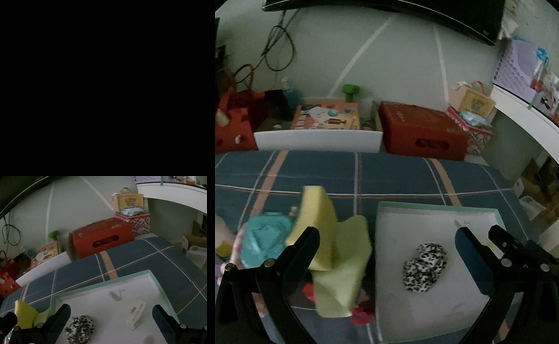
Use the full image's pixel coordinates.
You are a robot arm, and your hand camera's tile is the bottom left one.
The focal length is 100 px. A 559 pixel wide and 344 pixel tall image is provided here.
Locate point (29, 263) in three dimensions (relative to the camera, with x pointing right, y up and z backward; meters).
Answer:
(-0.571, 0.001, -0.600)

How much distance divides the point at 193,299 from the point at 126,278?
0.20 metres

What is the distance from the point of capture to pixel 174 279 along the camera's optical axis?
0.742 ft

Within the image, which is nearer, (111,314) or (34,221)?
(111,314)

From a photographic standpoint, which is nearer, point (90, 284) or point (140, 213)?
point (90, 284)

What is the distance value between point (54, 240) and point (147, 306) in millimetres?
702

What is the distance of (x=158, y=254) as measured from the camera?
12.76 inches

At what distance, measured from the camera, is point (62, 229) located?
26.33 inches

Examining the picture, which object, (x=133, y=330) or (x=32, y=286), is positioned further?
(x=32, y=286)

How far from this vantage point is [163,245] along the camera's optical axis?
0.37m

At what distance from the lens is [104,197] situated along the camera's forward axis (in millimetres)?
621

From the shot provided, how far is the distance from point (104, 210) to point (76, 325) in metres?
0.73

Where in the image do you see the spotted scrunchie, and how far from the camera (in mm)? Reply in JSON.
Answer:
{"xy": [80, 332], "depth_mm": 160}

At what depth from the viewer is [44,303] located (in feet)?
0.93

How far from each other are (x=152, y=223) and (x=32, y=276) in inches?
40.61

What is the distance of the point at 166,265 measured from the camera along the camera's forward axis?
0.900 ft

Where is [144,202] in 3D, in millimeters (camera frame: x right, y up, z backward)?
(292, 442, -601)

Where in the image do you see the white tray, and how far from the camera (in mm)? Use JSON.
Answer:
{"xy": [157, 282], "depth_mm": 215}

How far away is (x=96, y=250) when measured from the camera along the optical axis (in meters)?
0.53
